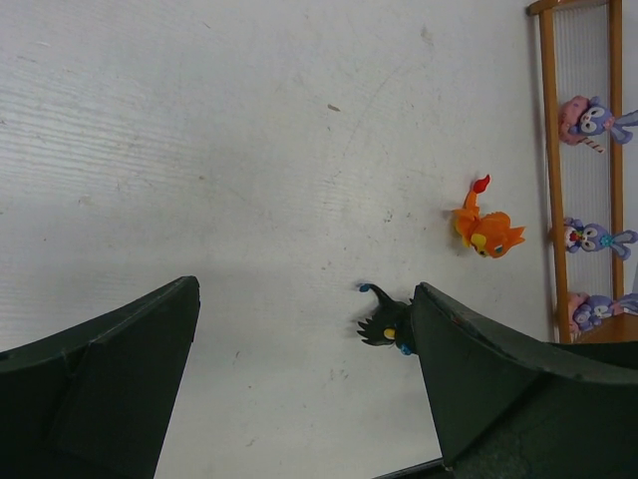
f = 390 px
If the camera panned right, would the orange winged toy near (488, 234)'s distance from the centre of the view grow? -> No
For an observer opposite the camera and looking at it, does the orange winged toy near (488, 234) appear to the left of the black toy near (389, 326)? -> Yes
Suppose someone nudged the black toy near (389, 326) farther from the gripper. In the camera's view, would it shift left or right? -> Right
